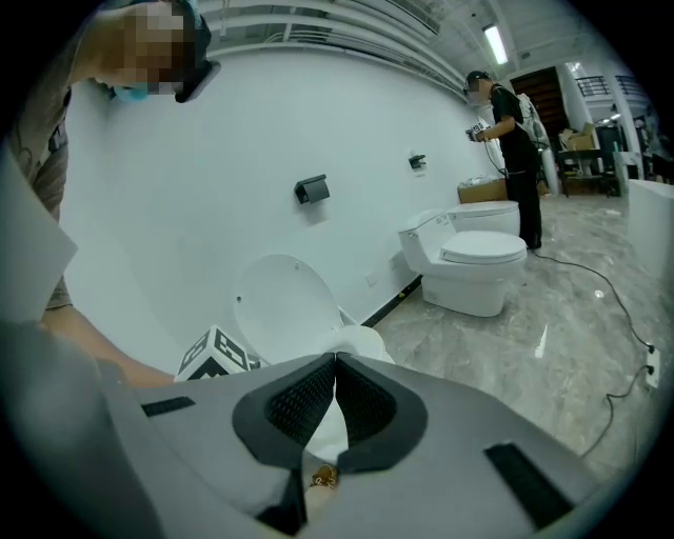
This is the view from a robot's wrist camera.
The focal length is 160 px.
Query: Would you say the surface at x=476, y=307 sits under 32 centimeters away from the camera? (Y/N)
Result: N
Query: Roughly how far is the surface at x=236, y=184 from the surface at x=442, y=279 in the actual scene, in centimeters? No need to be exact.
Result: 136 centimeters
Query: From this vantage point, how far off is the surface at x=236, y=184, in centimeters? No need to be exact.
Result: 70 centimeters
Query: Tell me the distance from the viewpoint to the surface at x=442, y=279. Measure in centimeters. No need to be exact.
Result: 93 centimeters
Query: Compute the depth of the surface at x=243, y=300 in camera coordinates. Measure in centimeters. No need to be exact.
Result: 53 centimeters
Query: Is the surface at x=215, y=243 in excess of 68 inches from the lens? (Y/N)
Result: N
